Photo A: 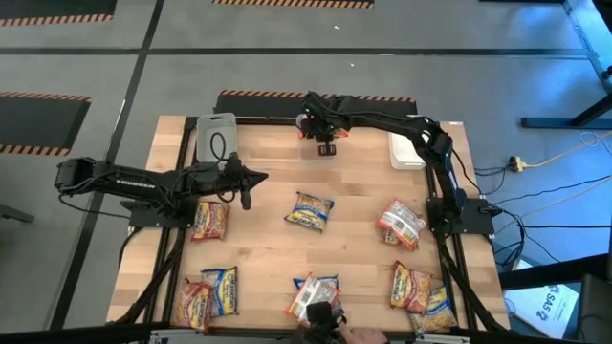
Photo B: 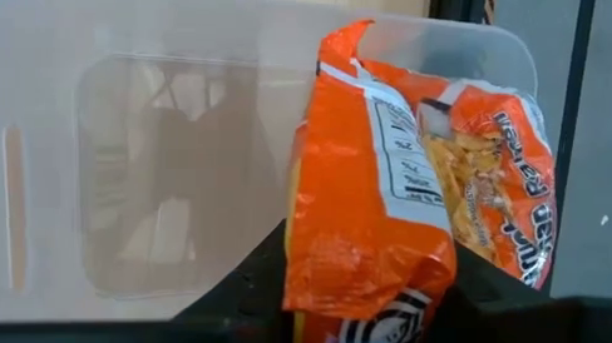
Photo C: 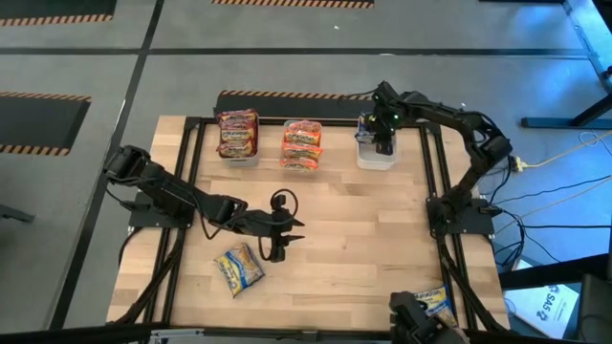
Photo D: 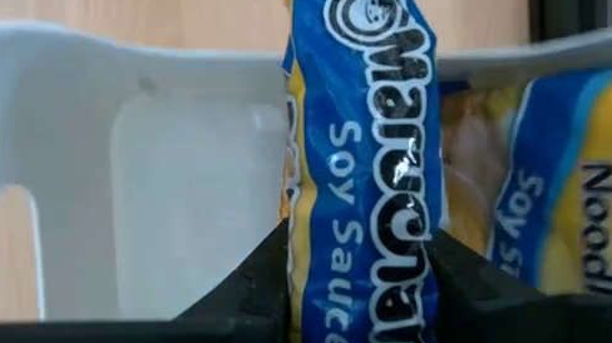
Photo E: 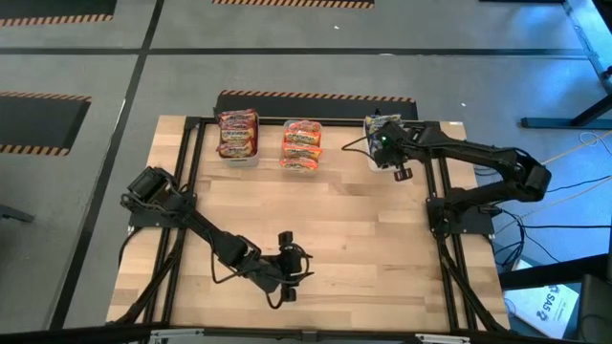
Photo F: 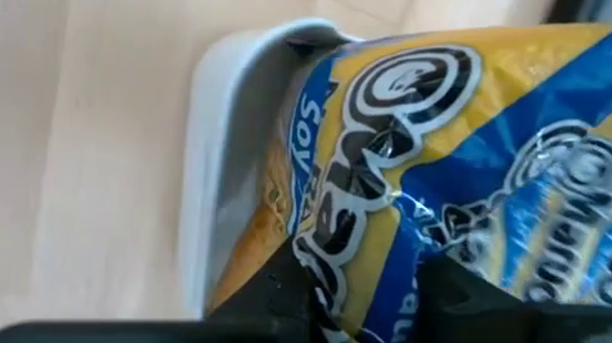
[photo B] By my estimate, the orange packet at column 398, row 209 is 6.7 cm from the camera.
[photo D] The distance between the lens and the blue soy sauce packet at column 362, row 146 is 6.7 cm.
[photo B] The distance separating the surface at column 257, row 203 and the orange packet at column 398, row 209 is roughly 14.8 cm.
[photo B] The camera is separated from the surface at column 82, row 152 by 17.7 cm.
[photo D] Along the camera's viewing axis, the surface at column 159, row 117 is 15.9 cm out.
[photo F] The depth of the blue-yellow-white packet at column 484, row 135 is 7.3 cm.
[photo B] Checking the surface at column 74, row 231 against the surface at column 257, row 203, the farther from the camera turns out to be the surface at column 257, row 203.
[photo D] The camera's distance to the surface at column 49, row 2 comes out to 15.5 cm.
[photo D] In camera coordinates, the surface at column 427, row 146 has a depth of 6.9 cm.
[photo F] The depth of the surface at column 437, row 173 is 7.5 cm.
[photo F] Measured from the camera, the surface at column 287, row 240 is 8.9 cm away.
